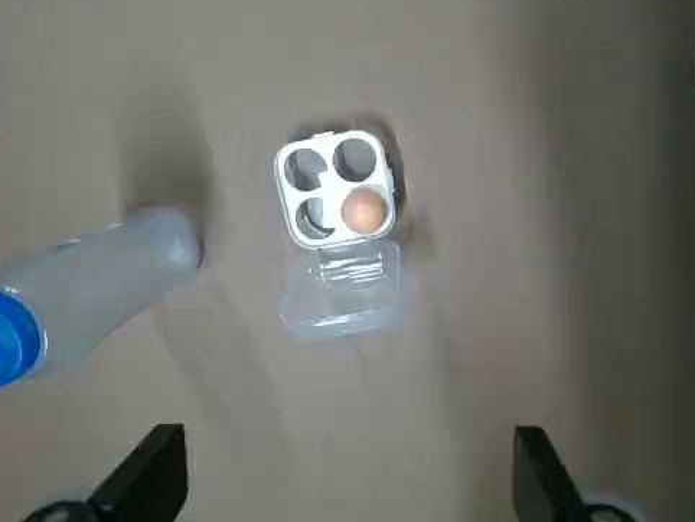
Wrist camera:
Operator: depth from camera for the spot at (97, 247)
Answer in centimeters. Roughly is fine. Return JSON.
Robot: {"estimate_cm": 46}
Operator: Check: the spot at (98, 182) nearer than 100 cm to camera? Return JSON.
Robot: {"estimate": true}
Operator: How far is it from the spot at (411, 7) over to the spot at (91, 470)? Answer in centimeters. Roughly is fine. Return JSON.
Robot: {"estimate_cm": 62}
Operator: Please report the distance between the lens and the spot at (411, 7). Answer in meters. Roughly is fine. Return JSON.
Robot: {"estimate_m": 0.49}
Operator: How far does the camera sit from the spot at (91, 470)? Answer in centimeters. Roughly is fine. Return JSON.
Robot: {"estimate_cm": 68}
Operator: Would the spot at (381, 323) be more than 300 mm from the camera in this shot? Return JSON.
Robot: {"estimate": true}
